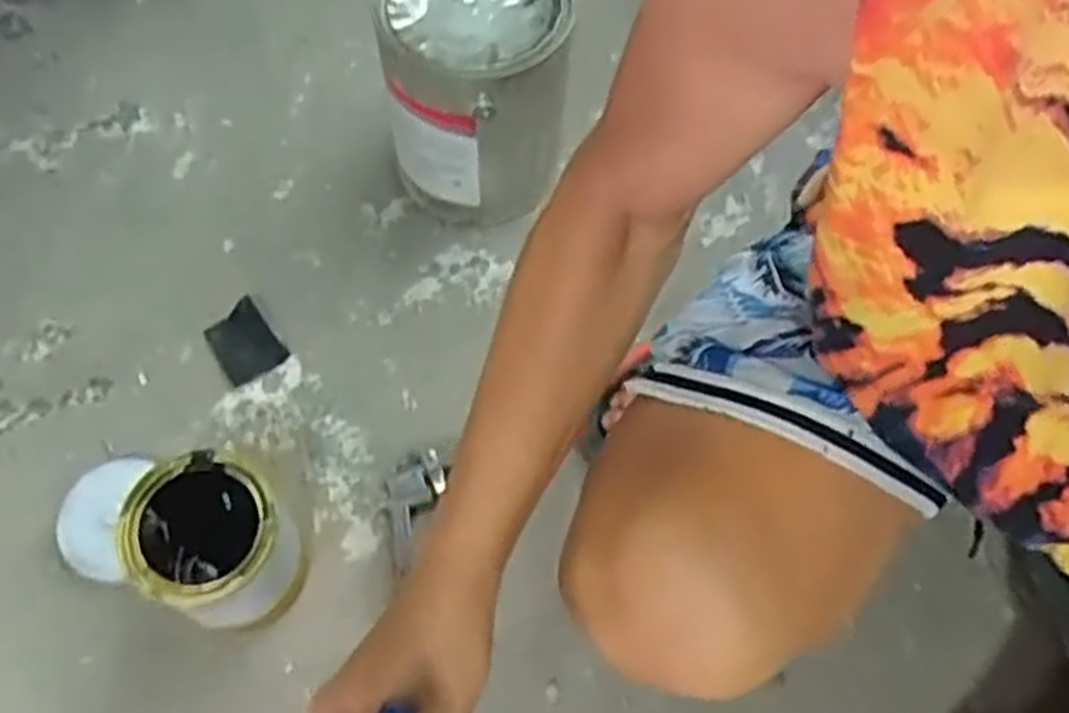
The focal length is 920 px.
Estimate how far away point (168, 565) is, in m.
0.621
